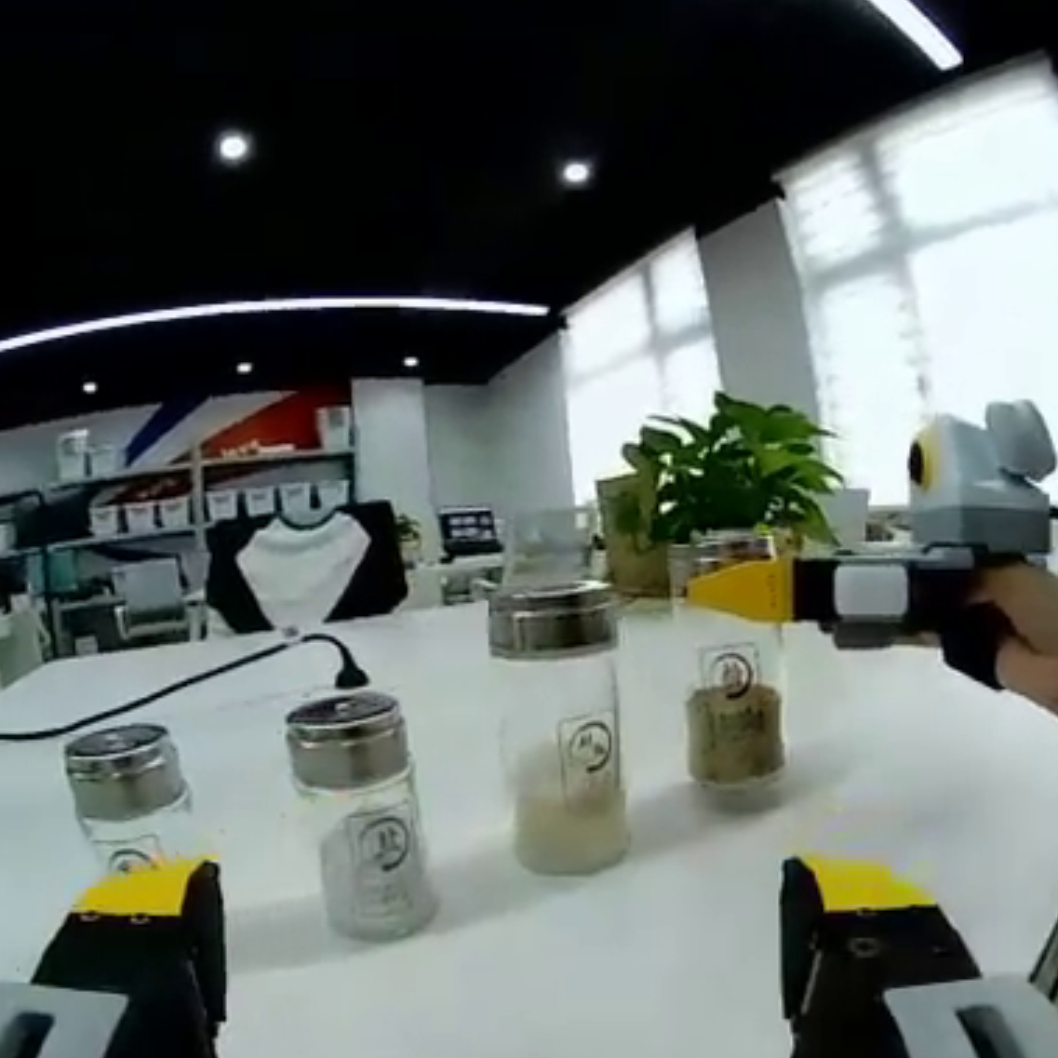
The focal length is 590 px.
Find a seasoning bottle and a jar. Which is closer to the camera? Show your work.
Seasoning bottle: pixel (732, 654), depth ≈ 26.0 cm
Jar: pixel (554, 635), depth ≈ 22.8 cm
Comparison: 22.8 < 26.0
Closer to the camera: jar
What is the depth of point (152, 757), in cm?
17.3
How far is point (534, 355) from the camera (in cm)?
477.2
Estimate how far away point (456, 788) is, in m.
0.341
